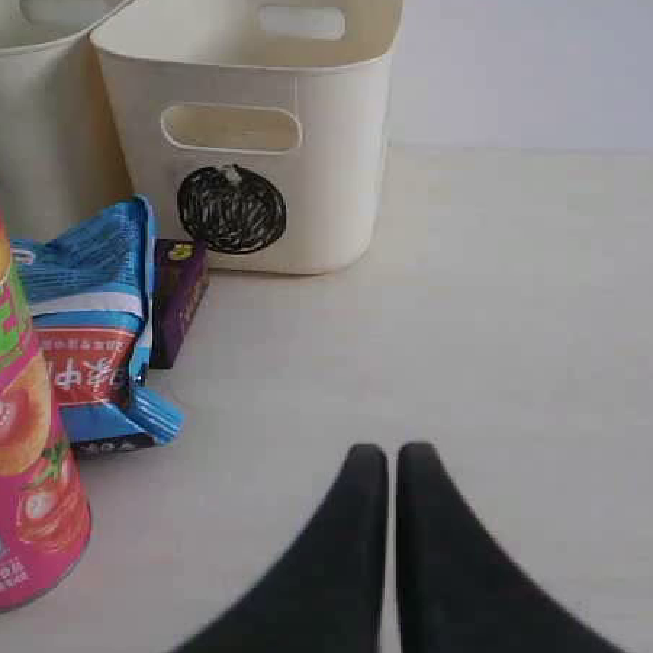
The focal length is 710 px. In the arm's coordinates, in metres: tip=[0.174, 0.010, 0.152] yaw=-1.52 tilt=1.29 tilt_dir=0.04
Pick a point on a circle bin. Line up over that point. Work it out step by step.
Circle bin: pixel (248, 89)
Spot straight below the gripper: below the image
Error right in the image ≈ -0.079 m
Error up in the image ≈ 0.304 m
Image right, in the arm's axes = (cos(yaw), sin(yaw)) = (cos(-1.52), sin(-1.52)) = (0.051, -0.999)
Image up, in the arm's axes = (-sin(yaw), cos(yaw)) = (0.999, 0.051)
Move = error right × image right + error up × image up = -0.079 × (0.051, -0.999) + 0.304 × (0.999, 0.051) = (0.300, 0.094) m
New position = tip + move = (0.174, 0.010) + (0.300, 0.094) = (0.474, 0.104) m
Length of the move = √(0.300² + 0.094²) = 0.314 m
Lined up to begin with (within 0.02 m)? 0.314 ≥ 0.02, so no
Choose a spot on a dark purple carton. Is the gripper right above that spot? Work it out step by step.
Dark purple carton: pixel (180, 259)
Spot straight below the gripper: below the image
Error right in the image ≈ -0.126 m
Error up in the image ≈ 0.286 m
Image right, in the arm's axes = (cos(yaw), sin(yaw)) = (cos(-1.52), sin(-1.52)) = (0.051, -0.999)
Image up, in the arm's axes = (-sin(yaw), cos(yaw)) = (0.999, 0.051)
Move = error right × image right + error up × image up = -0.126 × (0.051, -0.999) + 0.286 × (0.999, 0.051) = (0.279, 0.140) m
New position = tip + move = (0.174, 0.010) + (0.279, 0.140) = (0.453, 0.150) m
Length of the move = √(0.279² + 0.140²) = 0.312 m
Lined up (within 0.02 m)? 0.312 ≥ 0.02, so no
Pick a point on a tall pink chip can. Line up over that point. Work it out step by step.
Tall pink chip can: pixel (16, 524)
Spot straight below the gripper: below the image
Error right in the image ≈ -0.132 m
Error up in the image ≈ 0.084 m
Image right, in the arm's axes = (cos(yaw), sin(yaw)) = (cos(-1.52), sin(-1.52)) = (0.051, -0.999)
Image up, in the arm's axes = (-sin(yaw), cos(yaw)) = (0.999, 0.051)
Move = error right × image right + error up × image up = -0.132 × (0.051, -0.999) + 0.084 × (0.999, 0.051) = (0.077, 0.136) m
New position = tip + move = (0.174, 0.010) + (0.077, 0.136) = (0.251, 0.146) m
Length of the move = √(0.077² + 0.136²) = 0.156 m
Lined up to begin with (within 0.02 m)? 0.156 ≥ 0.02, so no
